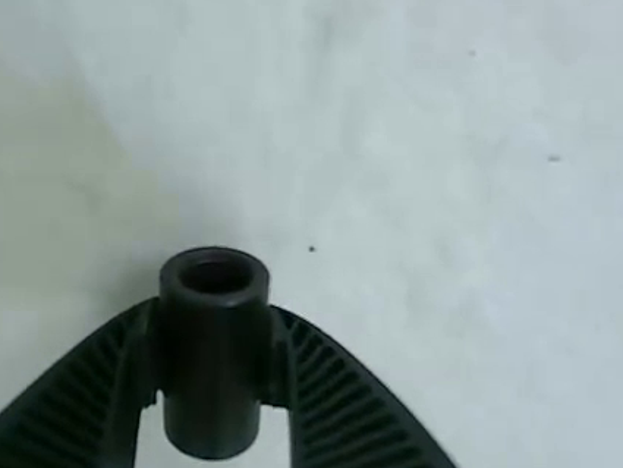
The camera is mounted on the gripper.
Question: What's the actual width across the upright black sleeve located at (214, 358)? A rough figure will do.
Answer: 1 inch.

